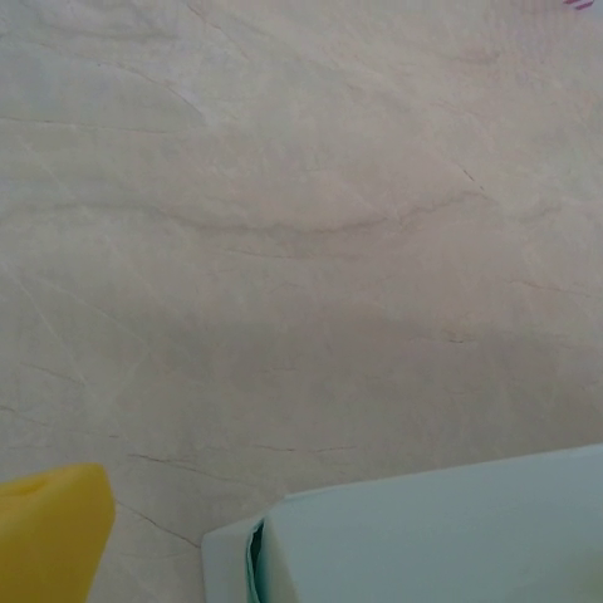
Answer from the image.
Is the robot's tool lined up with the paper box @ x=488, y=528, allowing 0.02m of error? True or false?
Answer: false
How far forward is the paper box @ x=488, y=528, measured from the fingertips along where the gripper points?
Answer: approximately 0.016m
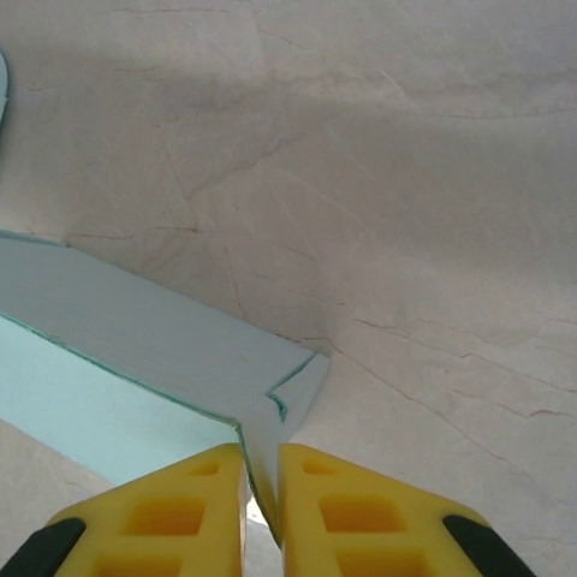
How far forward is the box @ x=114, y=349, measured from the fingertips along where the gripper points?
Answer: approximately 0.037m
